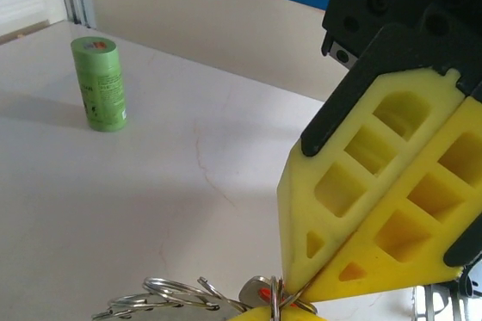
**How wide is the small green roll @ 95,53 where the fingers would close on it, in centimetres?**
5.0 centimetres.

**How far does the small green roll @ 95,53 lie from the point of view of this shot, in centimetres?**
38.0 centimetres.

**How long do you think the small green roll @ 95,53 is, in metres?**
0.114 metres.

